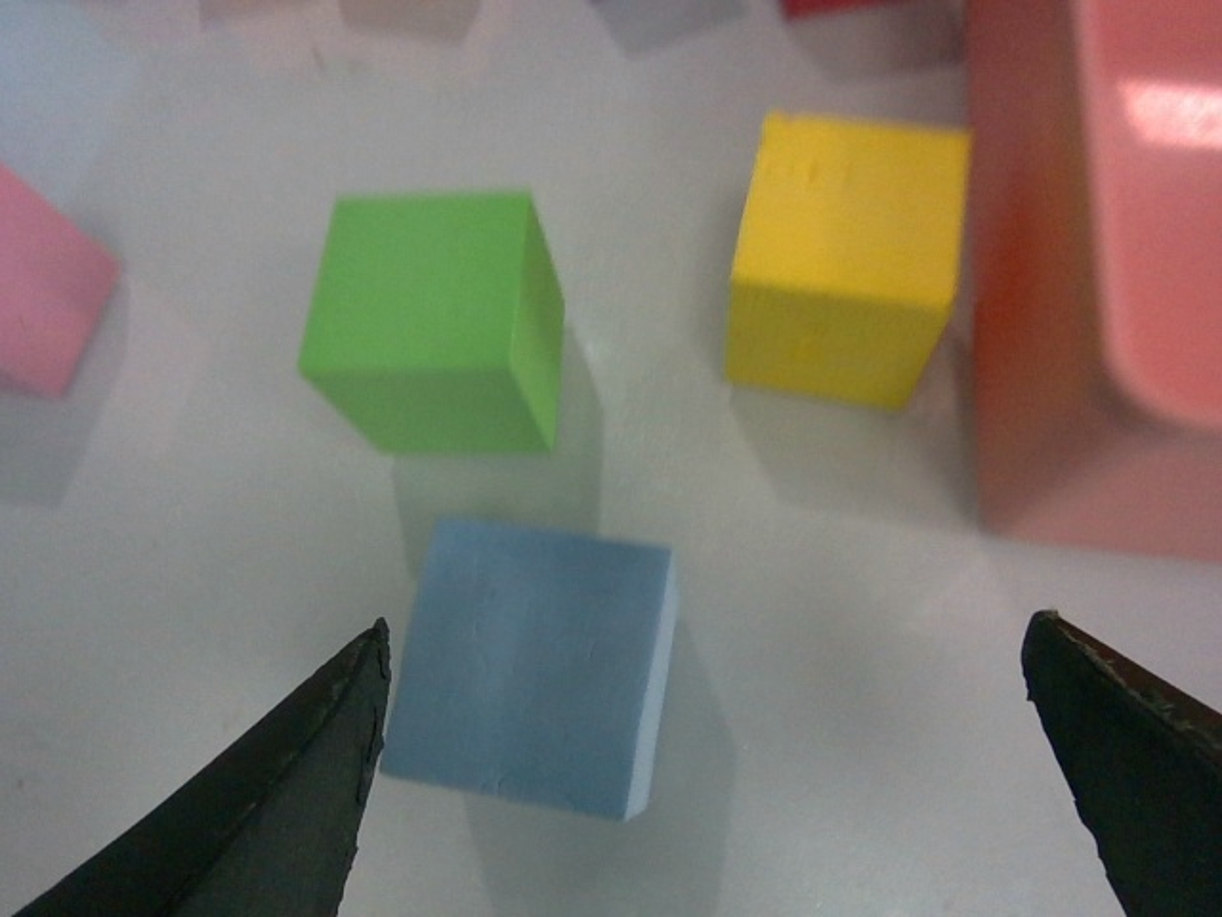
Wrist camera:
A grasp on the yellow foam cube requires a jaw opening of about 5.8 cm.
